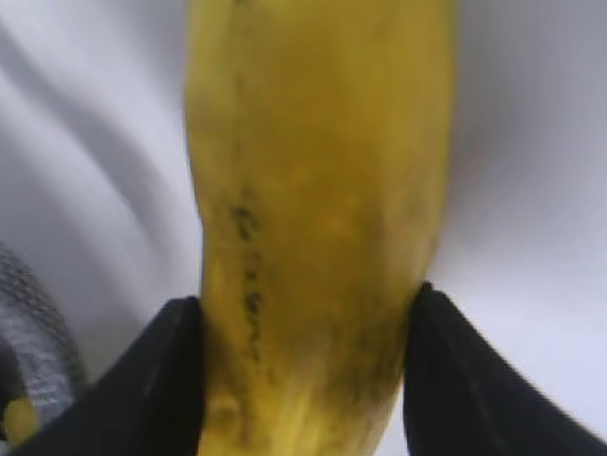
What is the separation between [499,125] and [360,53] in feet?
0.14

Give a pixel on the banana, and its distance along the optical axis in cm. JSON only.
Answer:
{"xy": [307, 166], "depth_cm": 9.1}

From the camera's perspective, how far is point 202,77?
0.303ft

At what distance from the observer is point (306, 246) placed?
0.312ft

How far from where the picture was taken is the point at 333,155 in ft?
0.29

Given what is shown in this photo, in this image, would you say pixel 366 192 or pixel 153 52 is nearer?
pixel 366 192

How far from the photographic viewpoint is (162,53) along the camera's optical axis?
137 millimetres

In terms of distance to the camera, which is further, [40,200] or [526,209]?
[40,200]

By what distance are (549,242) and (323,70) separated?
0.06 m

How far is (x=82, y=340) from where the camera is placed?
0.635ft

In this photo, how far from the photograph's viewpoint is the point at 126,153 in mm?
154

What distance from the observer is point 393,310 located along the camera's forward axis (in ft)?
0.34

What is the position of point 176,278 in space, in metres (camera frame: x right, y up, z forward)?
(-0.031, -0.012, 0.170)

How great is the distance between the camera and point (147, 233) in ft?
0.54

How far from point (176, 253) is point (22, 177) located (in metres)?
0.04

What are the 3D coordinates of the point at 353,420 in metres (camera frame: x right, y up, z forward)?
(0.008, -0.030, 0.112)

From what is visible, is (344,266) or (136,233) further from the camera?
(136,233)

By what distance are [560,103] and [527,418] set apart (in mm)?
54
